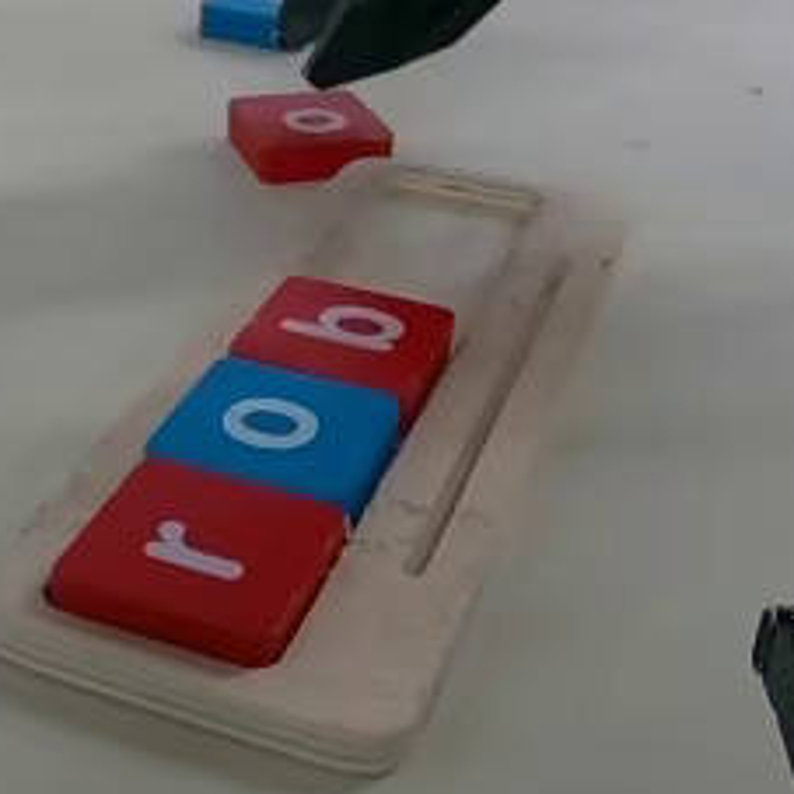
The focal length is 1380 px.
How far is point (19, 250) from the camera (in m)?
0.29
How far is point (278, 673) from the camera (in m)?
0.18
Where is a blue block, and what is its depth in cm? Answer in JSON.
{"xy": [316, 435], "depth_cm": 21.3}
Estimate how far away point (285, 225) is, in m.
0.30
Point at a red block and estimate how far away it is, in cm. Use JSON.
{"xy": [197, 557], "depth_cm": 18.9}
